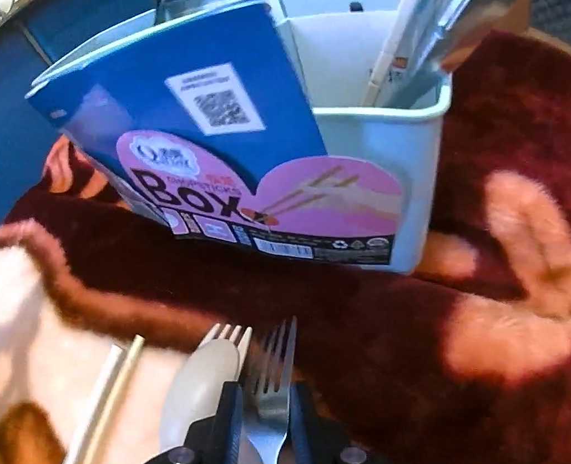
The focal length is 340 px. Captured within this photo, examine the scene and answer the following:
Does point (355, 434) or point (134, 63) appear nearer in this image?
point (134, 63)

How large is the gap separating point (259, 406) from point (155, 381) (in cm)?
5.3

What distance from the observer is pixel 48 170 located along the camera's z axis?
1.044 ft

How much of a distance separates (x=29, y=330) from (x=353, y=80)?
0.794 ft

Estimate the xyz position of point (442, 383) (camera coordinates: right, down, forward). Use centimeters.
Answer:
(6.2, 5.4, 11.1)

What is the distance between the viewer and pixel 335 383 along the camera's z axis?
0.121 meters

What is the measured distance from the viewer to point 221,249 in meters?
0.171

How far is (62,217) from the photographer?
231mm

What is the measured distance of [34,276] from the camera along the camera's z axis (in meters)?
0.203

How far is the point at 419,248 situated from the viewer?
14.4 cm

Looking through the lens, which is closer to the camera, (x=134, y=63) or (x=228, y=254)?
(x=134, y=63)

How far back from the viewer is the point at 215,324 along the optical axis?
0.480ft

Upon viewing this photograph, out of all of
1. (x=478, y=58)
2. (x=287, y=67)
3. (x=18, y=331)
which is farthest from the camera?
(x=478, y=58)

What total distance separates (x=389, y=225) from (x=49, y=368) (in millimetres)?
199

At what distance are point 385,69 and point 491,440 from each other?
0.479ft

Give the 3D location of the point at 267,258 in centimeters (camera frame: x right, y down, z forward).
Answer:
(-0.8, 1.2, 16.1)

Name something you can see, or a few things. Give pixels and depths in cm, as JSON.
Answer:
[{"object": "metal fork", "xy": [271, 419], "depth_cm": 11.5}, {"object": "white plastic spork", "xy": [199, 386], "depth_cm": 12.2}]

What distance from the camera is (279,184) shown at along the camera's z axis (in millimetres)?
109
